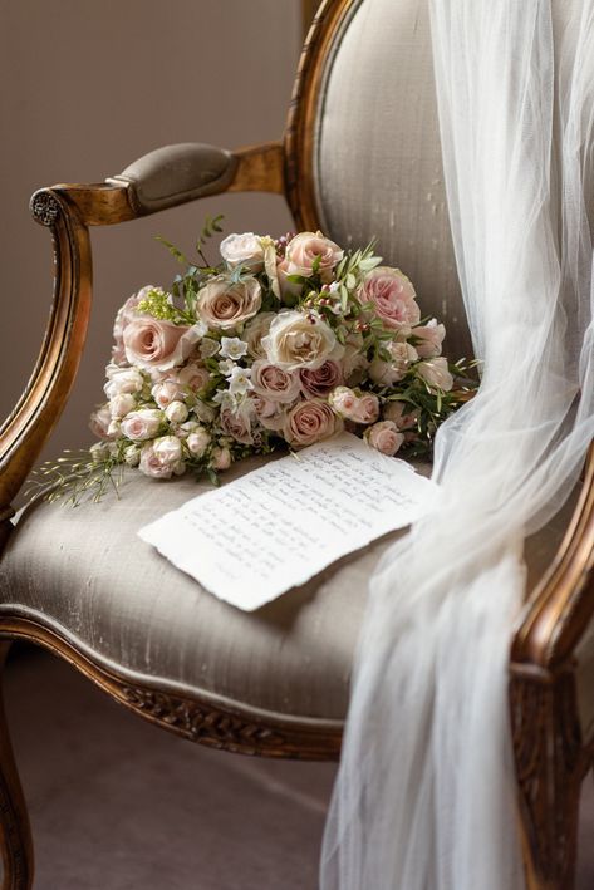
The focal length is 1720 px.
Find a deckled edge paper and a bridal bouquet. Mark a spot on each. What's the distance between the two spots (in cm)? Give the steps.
Deckled edge paper: at (289, 519), depth ≈ 138.4 cm
Bridal bouquet: at (266, 360), depth ≈ 146.4 cm
Offset across the image ≈ 13.3 cm
Depth offset = 146.4 - 138.4 = 8.0 cm
Straight-line distance = √(offset across the image² + depth offset²) = √(13.3² + 8.0²) = 15.5 cm
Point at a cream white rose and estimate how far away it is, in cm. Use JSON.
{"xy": [300, 340], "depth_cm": 144.2}
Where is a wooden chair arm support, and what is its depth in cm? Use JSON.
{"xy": [172, 182], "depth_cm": 159.7}
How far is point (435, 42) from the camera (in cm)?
156.6
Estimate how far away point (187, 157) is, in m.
1.615
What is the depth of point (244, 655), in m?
1.293
